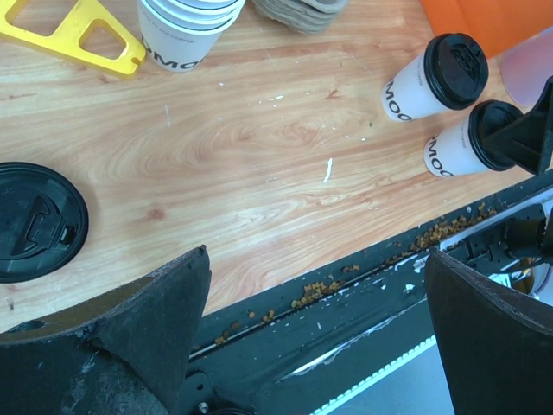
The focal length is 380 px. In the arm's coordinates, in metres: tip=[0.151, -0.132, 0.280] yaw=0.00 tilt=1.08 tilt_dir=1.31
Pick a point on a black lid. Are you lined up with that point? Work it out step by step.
Black lid: pixel (16, 207)
Spot straight below the gripper: (201, 255)
Error right in the image ≈ -0.150 m
Error up in the image ≈ 0.034 m
Image right, in the arm's axes = (cos(yaw), sin(yaw)) = (cos(0.00), sin(0.00)) = (1.000, 0.000)
Image up, in the arm's axes = (-sin(yaw), cos(yaw)) = (0.000, 1.000)
Move = error right × image right + error up × image up = -0.150 × (1.000, 0.000) + 0.034 × (0.000, 1.000) = (-0.150, 0.034) m
Target = tip + move = (0.151, -0.132) + (-0.150, 0.034) = (0.001, -0.098) m
Length of the move = √((-0.150)² + 0.034²) = 0.154 m
Lined up (within 0.02 m)? 0.154 ≥ 0.02, so no
